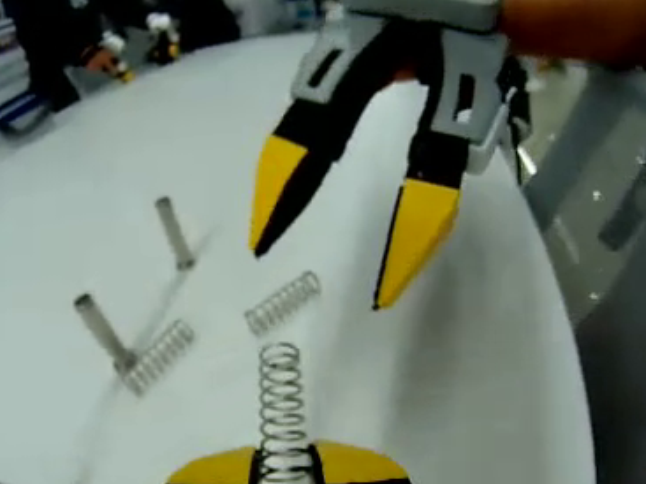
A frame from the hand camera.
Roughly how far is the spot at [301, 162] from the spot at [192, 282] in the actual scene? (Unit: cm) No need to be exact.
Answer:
approximately 15 cm
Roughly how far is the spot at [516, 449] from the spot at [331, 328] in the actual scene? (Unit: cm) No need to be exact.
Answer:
approximately 13 cm
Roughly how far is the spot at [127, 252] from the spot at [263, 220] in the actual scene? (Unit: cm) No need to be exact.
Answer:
approximately 20 cm
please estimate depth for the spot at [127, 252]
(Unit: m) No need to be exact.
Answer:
approximately 0.29 m
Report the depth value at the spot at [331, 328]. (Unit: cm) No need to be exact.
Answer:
approximately 21 cm
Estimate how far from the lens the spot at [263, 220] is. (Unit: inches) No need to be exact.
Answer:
approximately 6 in
